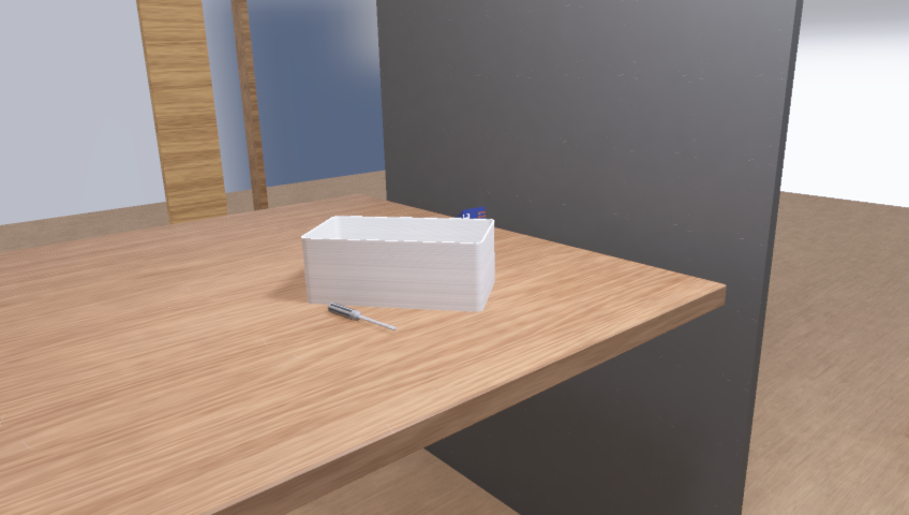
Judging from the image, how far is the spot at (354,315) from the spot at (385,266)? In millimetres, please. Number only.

73

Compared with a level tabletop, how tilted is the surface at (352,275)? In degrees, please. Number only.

90

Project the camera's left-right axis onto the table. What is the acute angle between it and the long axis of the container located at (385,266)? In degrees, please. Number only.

11

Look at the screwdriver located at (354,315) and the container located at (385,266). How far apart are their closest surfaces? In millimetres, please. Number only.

18

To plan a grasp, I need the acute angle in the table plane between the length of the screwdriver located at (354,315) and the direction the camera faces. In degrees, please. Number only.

49

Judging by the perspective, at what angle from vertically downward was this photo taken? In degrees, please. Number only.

73

